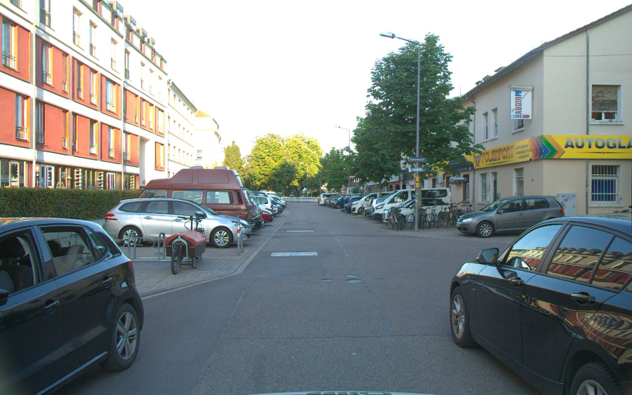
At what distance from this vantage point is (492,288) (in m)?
4.73

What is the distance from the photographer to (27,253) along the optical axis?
13.5ft

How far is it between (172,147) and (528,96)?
153 feet

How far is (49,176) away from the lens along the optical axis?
32.3 metres

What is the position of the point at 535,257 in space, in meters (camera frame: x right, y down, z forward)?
(1.81, 0.51, 4.50)

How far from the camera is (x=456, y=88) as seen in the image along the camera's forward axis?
29.4m

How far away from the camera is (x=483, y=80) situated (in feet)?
107

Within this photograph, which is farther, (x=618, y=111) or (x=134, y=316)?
(x=618, y=111)

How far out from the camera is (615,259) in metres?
3.28

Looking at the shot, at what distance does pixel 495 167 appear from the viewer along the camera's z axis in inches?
1194

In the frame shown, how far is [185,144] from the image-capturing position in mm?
72010

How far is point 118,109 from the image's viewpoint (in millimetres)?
43993

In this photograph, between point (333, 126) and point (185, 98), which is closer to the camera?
point (333, 126)

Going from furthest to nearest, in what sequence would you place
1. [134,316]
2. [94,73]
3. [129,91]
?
[129,91] > [94,73] > [134,316]

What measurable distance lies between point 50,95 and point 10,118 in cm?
466

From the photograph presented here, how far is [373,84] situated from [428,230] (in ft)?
27.7

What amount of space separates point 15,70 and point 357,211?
93.8 ft

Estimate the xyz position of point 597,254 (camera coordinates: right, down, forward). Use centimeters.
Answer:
(174, 36, 335)

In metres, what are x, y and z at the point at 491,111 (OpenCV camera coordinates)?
(10.01, -4.67, 31.28)

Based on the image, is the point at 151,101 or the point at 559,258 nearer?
the point at 559,258

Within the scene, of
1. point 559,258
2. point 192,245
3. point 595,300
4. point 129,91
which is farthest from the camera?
point 129,91

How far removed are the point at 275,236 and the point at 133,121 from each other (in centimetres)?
3114

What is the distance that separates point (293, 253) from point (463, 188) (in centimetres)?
2452
